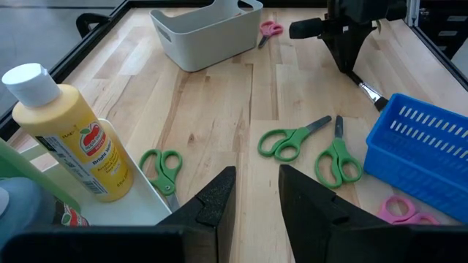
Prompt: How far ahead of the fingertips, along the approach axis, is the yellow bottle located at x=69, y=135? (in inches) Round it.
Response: 3in.

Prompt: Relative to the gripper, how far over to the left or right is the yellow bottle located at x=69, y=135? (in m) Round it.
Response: Left: 0.15m.

